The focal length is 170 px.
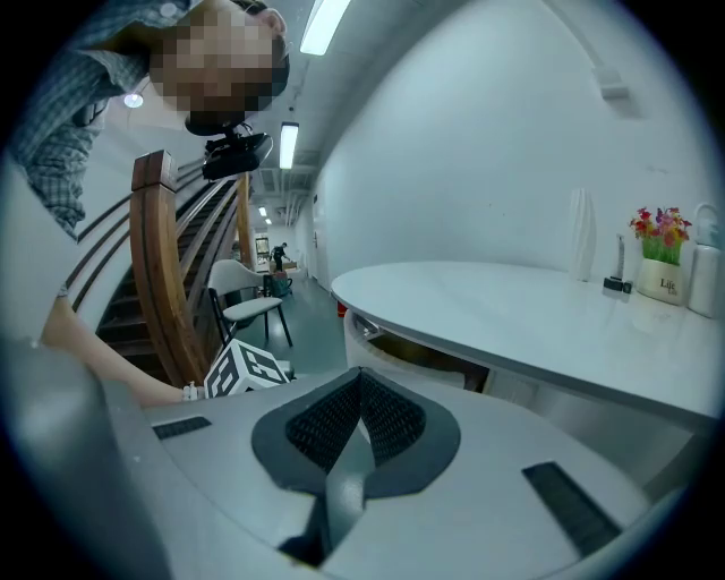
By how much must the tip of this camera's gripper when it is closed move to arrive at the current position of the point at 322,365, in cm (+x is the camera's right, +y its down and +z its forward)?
(-29.8, 52.8, 109.2)

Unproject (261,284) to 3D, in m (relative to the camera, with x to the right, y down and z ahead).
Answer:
(-0.895, -0.029, 1.368)

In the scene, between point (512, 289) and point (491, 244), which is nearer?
point (512, 289)

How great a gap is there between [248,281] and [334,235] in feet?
4.251

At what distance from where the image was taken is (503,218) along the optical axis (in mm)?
476

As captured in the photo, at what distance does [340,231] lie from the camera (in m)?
2.034

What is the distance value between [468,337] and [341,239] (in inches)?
80.48

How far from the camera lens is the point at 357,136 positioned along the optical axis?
4.263 ft

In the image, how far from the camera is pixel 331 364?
1.217 metres

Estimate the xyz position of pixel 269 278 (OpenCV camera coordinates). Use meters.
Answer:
(-0.798, -0.086, 1.340)

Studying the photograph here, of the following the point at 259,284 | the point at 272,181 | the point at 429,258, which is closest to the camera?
the point at 429,258

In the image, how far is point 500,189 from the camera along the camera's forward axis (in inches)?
18.10

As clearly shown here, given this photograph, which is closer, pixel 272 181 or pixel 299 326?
pixel 299 326

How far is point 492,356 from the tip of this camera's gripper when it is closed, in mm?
95

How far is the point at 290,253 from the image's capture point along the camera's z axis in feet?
15.514

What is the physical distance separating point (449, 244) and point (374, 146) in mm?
1023

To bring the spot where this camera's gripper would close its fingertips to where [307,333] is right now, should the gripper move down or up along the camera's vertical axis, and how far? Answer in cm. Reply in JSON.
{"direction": "down", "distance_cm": 41.4}

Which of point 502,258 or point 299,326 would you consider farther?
point 299,326

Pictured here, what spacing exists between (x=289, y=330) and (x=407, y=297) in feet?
5.880

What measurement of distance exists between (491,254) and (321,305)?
2.255 m

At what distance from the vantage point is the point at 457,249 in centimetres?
68.7

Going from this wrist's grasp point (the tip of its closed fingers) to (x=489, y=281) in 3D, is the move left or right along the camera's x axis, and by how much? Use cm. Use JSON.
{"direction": "right", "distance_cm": 24.8}

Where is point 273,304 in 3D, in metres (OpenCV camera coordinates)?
(-0.663, 0.119, 1.176)

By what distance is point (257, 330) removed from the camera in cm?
169.0

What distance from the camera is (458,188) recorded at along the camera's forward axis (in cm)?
61.6

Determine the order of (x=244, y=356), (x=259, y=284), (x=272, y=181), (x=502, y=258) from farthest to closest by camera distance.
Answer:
(x=272, y=181) → (x=259, y=284) → (x=502, y=258) → (x=244, y=356)

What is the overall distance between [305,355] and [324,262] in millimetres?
1959
